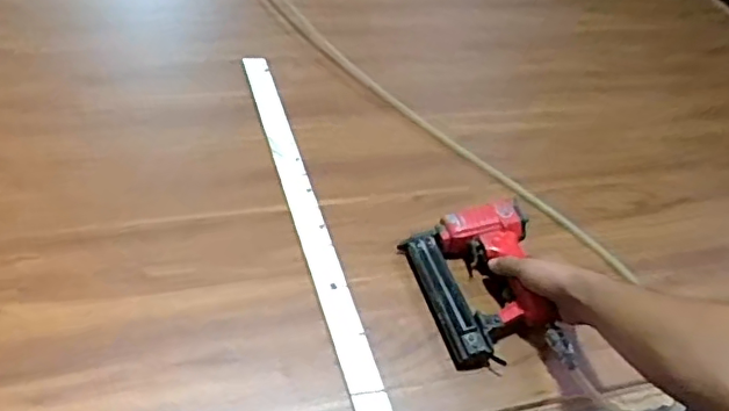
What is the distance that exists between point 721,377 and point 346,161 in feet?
2.048

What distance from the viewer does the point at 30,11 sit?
3.839 feet

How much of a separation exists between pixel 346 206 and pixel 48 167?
43.3 centimetres

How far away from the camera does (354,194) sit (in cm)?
95.1

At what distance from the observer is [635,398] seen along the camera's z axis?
80.6 cm

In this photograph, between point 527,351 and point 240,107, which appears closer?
point 527,351

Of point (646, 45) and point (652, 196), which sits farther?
point (646, 45)

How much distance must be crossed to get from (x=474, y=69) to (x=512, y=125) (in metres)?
0.196

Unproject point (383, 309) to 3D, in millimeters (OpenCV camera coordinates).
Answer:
(24, 132, 828)

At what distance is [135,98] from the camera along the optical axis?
1.062 meters

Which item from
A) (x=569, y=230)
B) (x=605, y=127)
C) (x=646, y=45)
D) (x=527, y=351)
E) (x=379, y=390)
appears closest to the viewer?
(x=379, y=390)

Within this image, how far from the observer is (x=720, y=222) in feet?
3.434

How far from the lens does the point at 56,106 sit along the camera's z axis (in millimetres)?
1012

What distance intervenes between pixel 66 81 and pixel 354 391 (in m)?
0.707

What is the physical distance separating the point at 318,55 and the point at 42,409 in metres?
0.772

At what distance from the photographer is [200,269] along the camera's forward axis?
0.823 meters

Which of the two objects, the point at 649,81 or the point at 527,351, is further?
the point at 649,81

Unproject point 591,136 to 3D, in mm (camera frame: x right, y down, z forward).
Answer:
(390, -119, 1144)

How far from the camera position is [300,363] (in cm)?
75.1

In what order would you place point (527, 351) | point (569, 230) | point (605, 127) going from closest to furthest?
1. point (527, 351)
2. point (569, 230)
3. point (605, 127)

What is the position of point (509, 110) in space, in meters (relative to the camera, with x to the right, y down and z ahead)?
(0.265, -0.174, 1.217)

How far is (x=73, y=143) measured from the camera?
95.9 centimetres

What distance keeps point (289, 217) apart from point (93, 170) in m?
0.294
